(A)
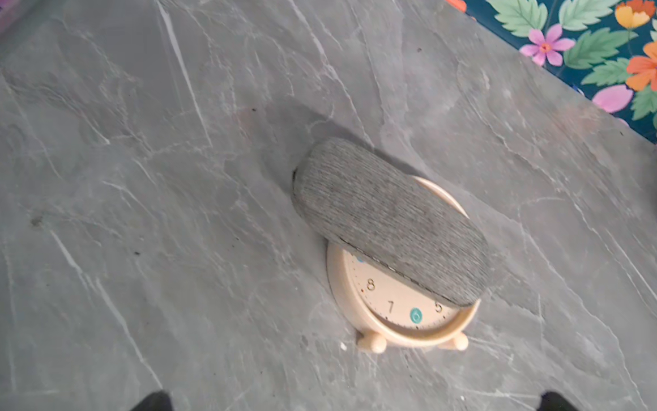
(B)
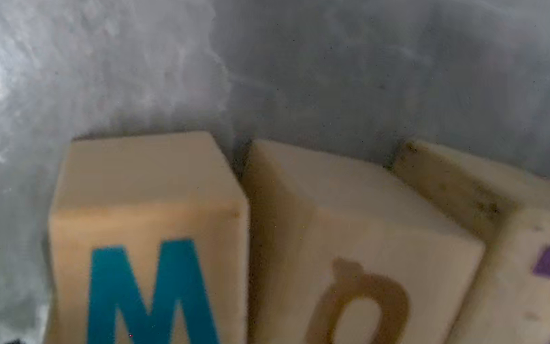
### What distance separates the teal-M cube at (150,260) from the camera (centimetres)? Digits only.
6.6

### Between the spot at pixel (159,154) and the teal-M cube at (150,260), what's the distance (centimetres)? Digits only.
2.0

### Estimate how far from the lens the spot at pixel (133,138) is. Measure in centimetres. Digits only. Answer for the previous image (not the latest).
28.7

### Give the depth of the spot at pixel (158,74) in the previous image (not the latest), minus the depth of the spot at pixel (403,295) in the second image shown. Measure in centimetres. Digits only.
22.7

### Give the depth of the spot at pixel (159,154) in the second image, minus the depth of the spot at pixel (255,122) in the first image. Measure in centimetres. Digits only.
-24.0

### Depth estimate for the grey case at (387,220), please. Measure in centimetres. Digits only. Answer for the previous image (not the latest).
24.5

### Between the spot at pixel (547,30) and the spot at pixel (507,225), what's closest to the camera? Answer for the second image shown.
spot at pixel (507,225)

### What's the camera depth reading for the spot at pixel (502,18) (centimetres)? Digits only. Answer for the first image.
46.2

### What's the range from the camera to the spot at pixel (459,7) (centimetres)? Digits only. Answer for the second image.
9.8

